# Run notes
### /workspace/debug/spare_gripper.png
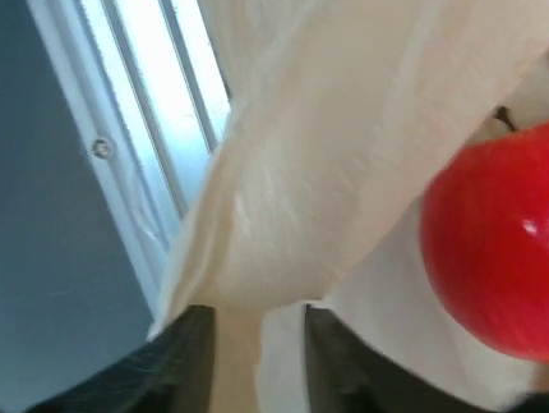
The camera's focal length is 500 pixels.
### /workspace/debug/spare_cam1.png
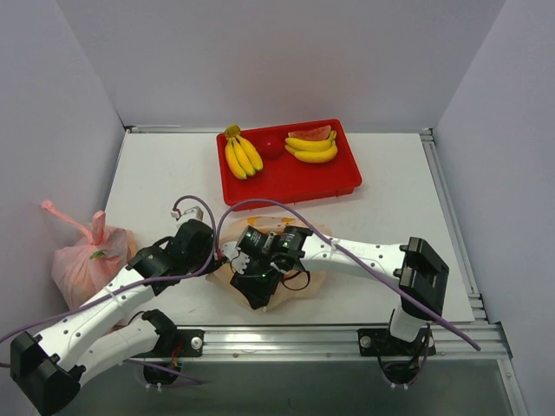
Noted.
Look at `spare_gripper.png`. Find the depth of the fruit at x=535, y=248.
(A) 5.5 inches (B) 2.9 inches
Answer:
A
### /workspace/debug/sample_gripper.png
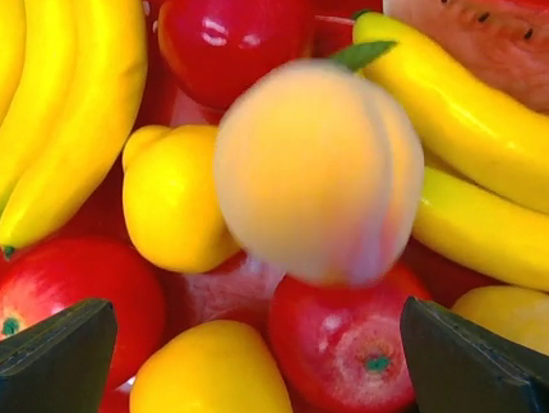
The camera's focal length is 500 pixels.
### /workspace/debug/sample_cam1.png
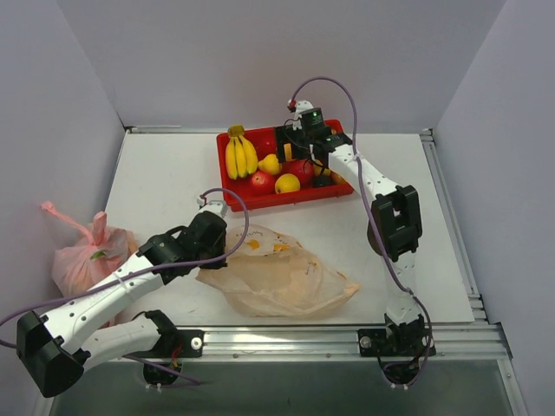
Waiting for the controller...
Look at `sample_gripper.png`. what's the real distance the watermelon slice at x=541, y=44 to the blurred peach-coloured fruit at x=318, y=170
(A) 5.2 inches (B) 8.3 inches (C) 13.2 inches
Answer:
A
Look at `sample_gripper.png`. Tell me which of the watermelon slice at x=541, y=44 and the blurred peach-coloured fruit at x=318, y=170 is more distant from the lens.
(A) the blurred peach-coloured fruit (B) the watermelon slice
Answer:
B
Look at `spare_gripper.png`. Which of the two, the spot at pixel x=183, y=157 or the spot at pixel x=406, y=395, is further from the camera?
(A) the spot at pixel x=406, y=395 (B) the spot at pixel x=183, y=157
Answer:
B
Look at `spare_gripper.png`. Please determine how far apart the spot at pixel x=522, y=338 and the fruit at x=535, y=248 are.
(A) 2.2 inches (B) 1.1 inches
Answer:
B
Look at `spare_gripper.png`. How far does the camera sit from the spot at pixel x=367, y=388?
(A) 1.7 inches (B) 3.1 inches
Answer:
B
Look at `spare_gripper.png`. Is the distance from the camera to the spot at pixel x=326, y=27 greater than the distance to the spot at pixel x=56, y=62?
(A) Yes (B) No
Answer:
B
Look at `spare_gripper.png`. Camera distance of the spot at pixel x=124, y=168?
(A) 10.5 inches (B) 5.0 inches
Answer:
A
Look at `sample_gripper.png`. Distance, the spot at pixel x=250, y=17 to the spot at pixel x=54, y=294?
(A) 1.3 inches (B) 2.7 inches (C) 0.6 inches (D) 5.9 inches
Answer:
D
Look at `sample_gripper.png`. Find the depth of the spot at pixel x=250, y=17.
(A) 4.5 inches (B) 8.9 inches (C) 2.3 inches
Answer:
B
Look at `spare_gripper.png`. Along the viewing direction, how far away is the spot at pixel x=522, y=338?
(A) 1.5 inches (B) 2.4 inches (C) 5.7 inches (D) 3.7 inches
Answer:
C
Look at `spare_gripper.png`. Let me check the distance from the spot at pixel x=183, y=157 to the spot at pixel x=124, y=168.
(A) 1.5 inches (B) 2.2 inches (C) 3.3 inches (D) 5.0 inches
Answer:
A
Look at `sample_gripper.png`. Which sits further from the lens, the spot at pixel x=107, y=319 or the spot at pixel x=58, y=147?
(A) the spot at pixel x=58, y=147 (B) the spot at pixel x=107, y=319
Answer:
A
